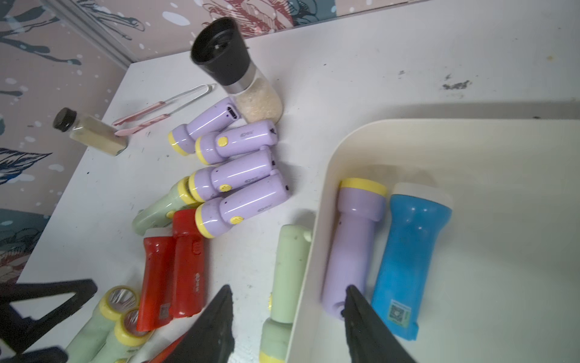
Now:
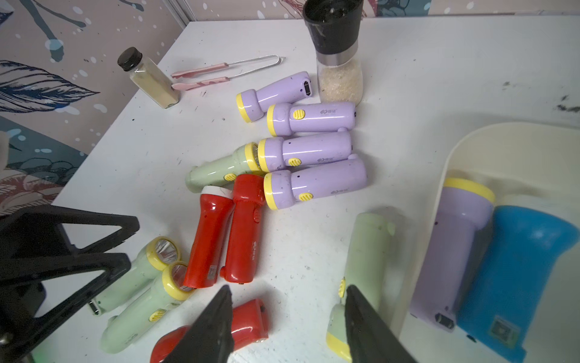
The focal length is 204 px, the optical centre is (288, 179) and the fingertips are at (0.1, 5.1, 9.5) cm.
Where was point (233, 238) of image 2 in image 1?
[177, 274]
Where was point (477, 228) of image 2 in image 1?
[373, 221]
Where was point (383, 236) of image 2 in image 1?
[299, 244]
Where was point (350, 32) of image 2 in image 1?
[239, 60]
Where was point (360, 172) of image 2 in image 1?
[278, 187]
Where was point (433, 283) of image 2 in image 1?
[339, 282]
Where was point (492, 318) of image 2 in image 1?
[389, 303]
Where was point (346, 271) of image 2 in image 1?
[273, 284]
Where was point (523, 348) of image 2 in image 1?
[417, 324]
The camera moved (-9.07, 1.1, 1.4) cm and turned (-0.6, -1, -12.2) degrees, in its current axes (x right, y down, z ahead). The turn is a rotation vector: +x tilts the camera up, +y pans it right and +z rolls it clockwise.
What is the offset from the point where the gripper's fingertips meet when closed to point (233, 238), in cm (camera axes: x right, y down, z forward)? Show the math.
Same point in image 1: (177, 274)
Lens distortion: small
Corrected for the turn = (177, 274) rotated by (0.6, 1, 12.2) degrees = (165, 246)
Parallax in x = 165 - 233 = -68 px
Pixels from centre = 165 - 288 = -123 px
Depth = (focal length * move right - pixels from centre * move ahead) / parallax = (204 * (-9.07) - (-123) * 1.4) / (-68) = (-1850.28 - (-172.2)) / (-68) = -1678.08 / (-68) = 24.7 cm
Right of the camera: about -6.6 cm
Down from the camera: about 6.7 cm
From the fingertips = (right, down, depth) - fingertips = (-6.6, 6.7, 24.7) - (0.1, 5.1, 9.5) = (-6.7, 1.6, 15.2) cm
Is that point where the fingertips would close? no
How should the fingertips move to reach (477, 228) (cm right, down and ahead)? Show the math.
Same point in image 1: (373, 221)
Lens distortion: small
Corrected for the turn = (373, 221) rotated by (0.6, 1, 12.2) degrees = (366, 237)
Parallax in x = 366 - 477 = -111 px
Pixels from centre = 366 - 288 = 78 px
Depth = (focal length * move right - pixels from centre * move ahead) / parallax = (204 * (-9.07) - 78 * 1.4) / (-111) = (-1850.28 - 109.2) / (-111) = -1959.48 / (-111) = 17.7 cm
Right of the camera: about 16.5 cm
Down from the camera: about 4.0 cm
From the fingertips = (right, down, depth) - fingertips = (16.5, 4.0, 17.7) - (0.1, 5.1, 9.5) = (16.4, -1.1, 8.2) cm
Is that point where the fingertips would close? no
